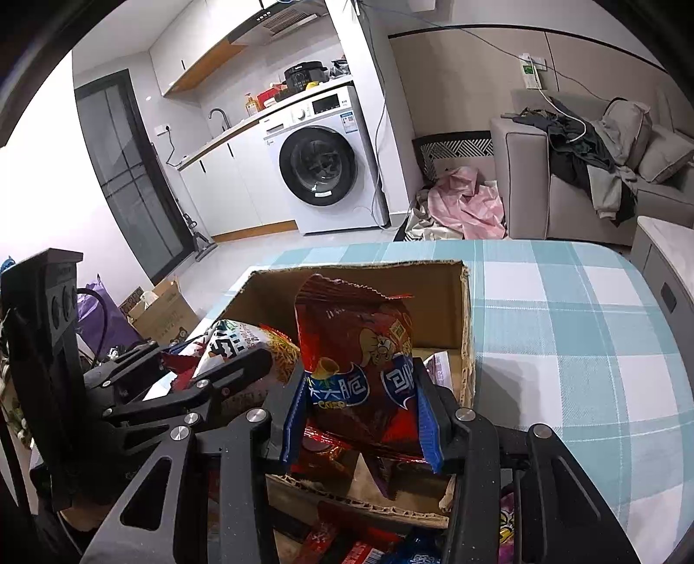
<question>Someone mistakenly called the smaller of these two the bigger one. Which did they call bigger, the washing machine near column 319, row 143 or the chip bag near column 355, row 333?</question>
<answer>the chip bag</answer>
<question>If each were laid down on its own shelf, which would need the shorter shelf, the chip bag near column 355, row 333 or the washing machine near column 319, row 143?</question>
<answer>the chip bag</answer>
